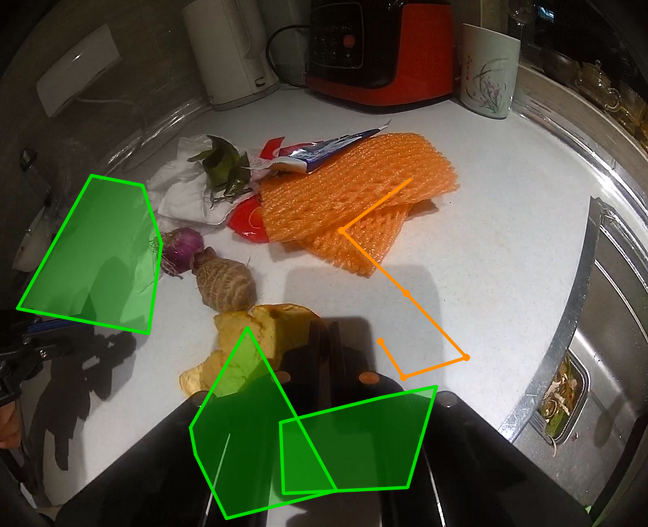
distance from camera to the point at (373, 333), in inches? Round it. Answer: 5 inches
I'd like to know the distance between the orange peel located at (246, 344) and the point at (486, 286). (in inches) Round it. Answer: 6 inches
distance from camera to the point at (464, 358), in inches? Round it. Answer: 5 inches
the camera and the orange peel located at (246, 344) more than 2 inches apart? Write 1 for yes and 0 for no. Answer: 1
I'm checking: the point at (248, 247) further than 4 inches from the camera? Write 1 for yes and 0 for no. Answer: 1
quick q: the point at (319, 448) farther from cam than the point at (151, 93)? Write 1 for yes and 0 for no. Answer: 0
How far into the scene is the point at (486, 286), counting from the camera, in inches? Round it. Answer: 5 inches
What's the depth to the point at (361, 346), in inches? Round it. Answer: 5 inches
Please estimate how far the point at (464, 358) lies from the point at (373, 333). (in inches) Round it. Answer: 2 inches
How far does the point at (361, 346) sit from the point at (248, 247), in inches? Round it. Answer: 4 inches
